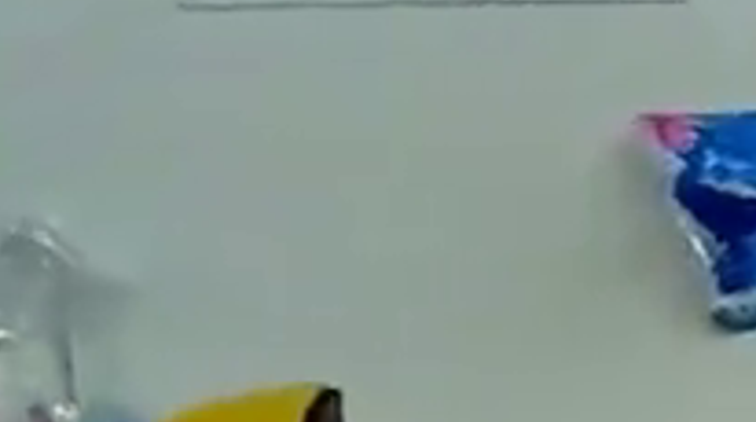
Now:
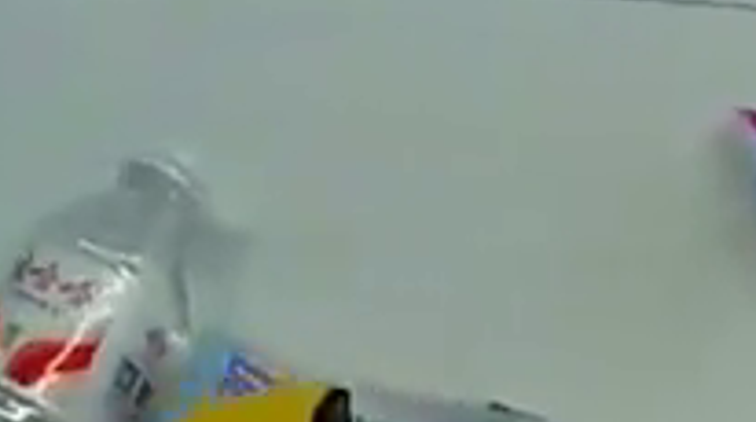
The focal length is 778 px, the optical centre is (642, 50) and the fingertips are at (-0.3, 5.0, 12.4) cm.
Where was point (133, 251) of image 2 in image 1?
[5, 325]
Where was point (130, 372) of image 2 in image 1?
out of view
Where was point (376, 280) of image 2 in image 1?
[261, 332]
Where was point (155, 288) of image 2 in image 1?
[37, 359]
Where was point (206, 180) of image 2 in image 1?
[79, 244]
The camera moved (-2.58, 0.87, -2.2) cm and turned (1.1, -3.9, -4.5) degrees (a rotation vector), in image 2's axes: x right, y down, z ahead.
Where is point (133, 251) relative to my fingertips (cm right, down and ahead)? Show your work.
In image 1: (5, 325)
Lens distortion: too large to triangulate
Estimated depth ≈ 19.0 cm
Right of the camera ≈ -15.2 cm
Down from the camera ≈ 6.0 cm
From the fingertips = (right, down, depth) - fingertips = (-15.2, 6.0, 19.0) - (-0.3, 5.0, 12.4) = (-14.9, 1.0, 6.6) cm
Is that point where the fingertips would close? no
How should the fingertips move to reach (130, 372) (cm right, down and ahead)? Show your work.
In image 1: out of view, so can't triangulate
Estimated depth ≈ 16.7 cm
Right of the camera ≈ -14.2 cm
Down from the camera ≈ 8.9 cm
From the fingertips = (right, down, depth) - fingertips = (-14.2, 8.9, 16.7) - (-0.3, 5.0, 12.4) = (-13.9, 3.9, 4.3) cm
Is that point where the fingertips would close? no
